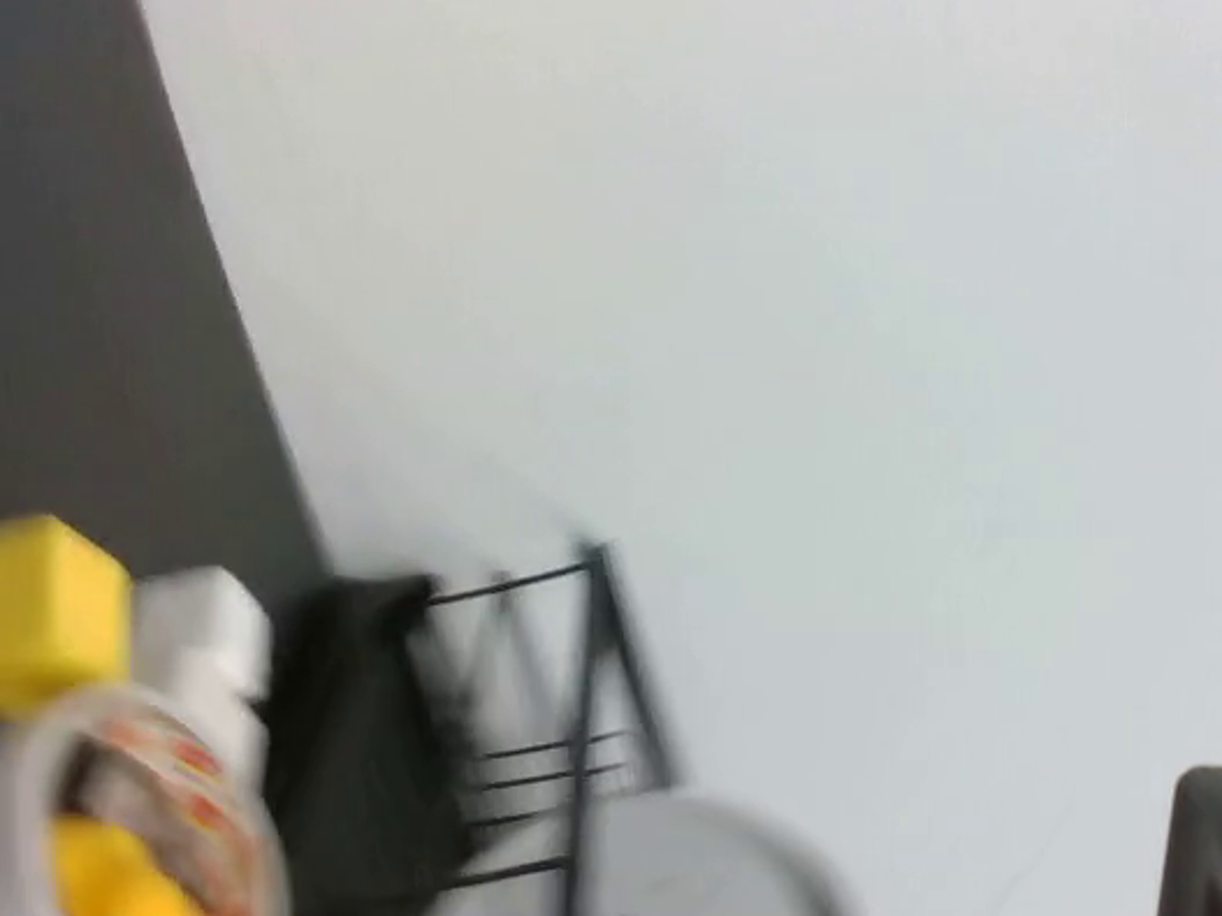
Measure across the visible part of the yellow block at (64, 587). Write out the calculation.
Physical span ≈ 4.4 cm
Opposite edges: (64, 525), (64, 689)
Span in the image = 689 - 525 = 164 px
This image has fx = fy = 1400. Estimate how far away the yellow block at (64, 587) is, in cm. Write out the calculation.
Distance from the camera = focal length * physical span / span in the image = 1400 * 4.4 / 164 = 37.6 cm
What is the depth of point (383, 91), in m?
0.62
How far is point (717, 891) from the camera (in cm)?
60.1
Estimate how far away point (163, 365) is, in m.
0.56
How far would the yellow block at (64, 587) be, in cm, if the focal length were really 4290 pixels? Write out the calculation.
Distance from the camera = focal length * physical span / span in the image = 4290 * 4.4 / 164 = 115.1 cm
